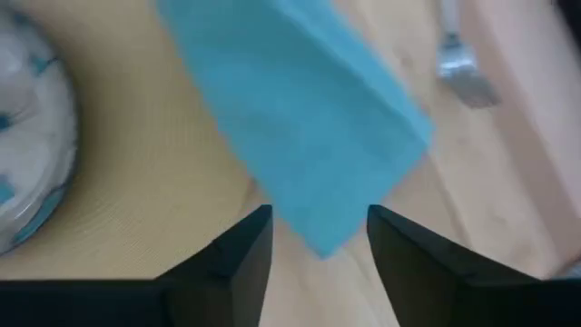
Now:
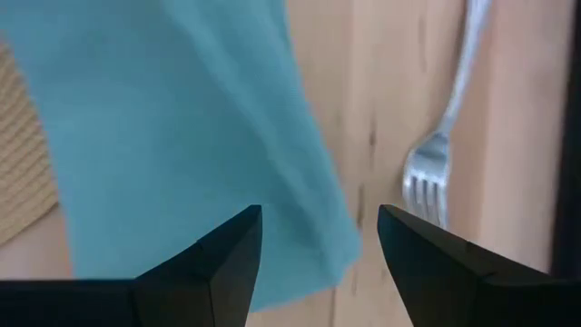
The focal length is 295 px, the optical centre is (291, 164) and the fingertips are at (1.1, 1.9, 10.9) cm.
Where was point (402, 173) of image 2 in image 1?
[438, 70]
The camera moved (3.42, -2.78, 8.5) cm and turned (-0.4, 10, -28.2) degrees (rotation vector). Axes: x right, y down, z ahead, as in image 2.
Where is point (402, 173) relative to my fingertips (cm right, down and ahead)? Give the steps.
In image 1: (438, 70)
Lens distortion: small
With the camera's turn undone = (438, 70) rotated by (0.4, -10, 28.2) degrees = (405, 138)
Disparity in y = 138 - 173 = -35 px
Pixels from centre = 138 - 164 = -26 px
Depth = (focal length * move down - pixels from centre * move ahead) / disparity = (295 * (-2.78) - (-26) * 8.5) / (-35) = (-820.1 - (-221)) / (-35) = -599.1 / (-35) = 17.1 cm
Right of the camera = (x - centre x) * depth / focal length = (402 - 291) * 17.1 / 295 = 6.4 cm
Down from the camera = (y - centre y) * depth / focal length = (173 - 164) * 17.1 / 295 = 0.5 cm
From the fingertips = (right, down, depth) - fingertips = (6.4, 0.5, 17.1) - (1.1, 1.9, 10.9) = (5.3, -1.4, 6.2) cm
Between the fingers? no
